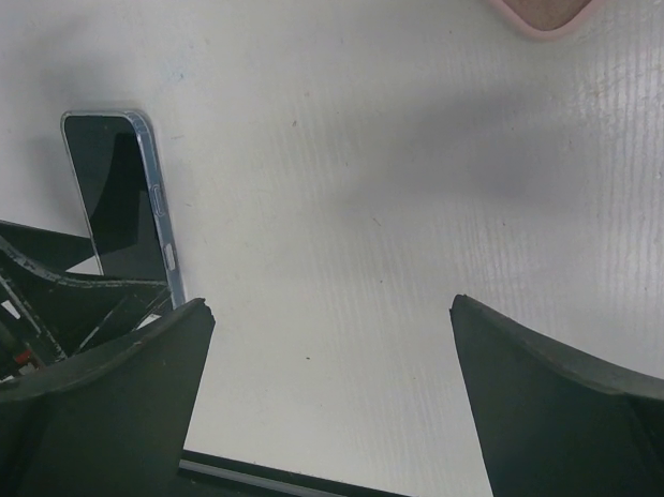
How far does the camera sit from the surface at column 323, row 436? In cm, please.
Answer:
The camera is 30 centimeters from the surface at column 323, row 436.
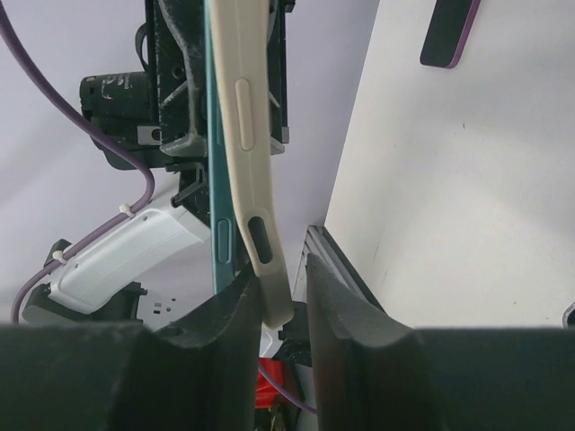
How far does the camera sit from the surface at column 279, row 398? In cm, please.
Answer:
The camera is 87 centimeters from the surface at column 279, row 398.
